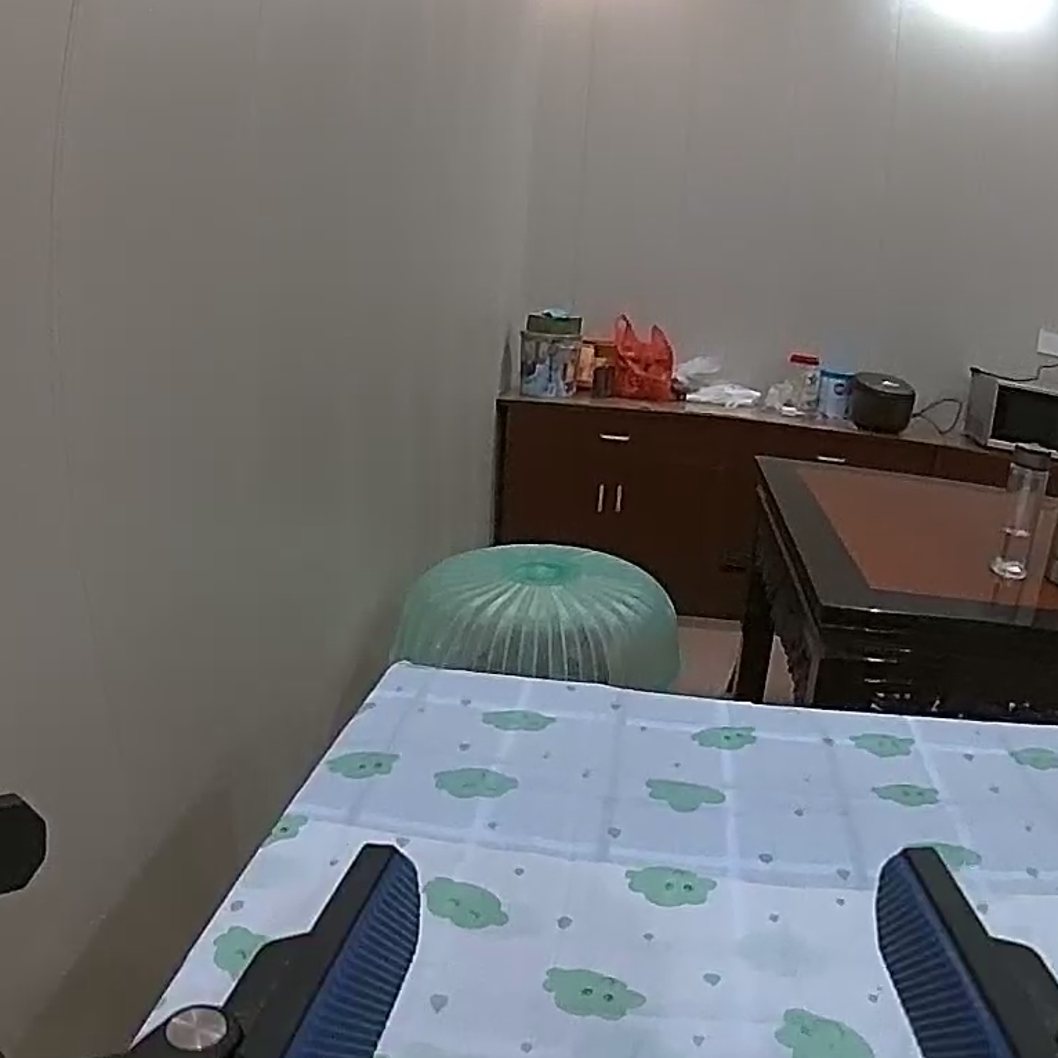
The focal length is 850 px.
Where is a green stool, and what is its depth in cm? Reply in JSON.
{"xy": [531, 612], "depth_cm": 147.8}
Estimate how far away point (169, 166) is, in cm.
70.6
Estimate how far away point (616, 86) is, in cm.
266.7
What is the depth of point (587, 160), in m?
2.783
